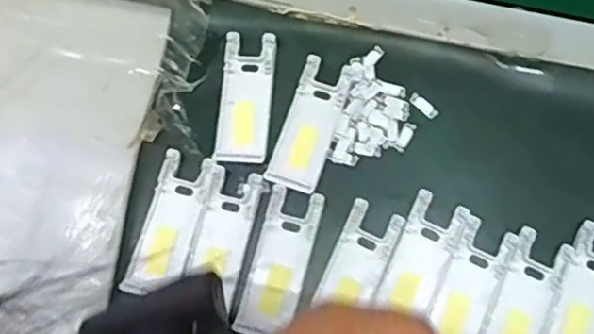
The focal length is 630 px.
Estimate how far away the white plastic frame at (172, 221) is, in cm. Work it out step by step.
Edge pixels: (179, 152), (129, 293)
True size ≈ 11.1 cm
Size in pixels = √((179 − 129)² + (293 − 152)²) = 150 px
Depth = focal length × true size / size in pixels = 630 × 11.1 / 150 = 46.6 cm
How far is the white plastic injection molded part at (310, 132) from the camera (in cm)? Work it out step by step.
Edge pixels: (318, 56), (273, 182)
True size ≈ 10.4 cm
Size in pixels = √((318 − 273)² + (182 − 56)²) = 134 px
Depth = focal length × true size / size in pixels = 630 × 10.4 / 134 = 48.9 cm
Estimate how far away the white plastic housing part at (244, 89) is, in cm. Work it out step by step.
Edge pixels: (264, 33), (250, 163)
True size ≈ 10.3 cm
Size in pixels = √((264 − 250)² + (163 − 33)²) = 131 px
Depth = focal length × true size / size in pixels = 630 × 10.3 / 131 = 49.5 cm
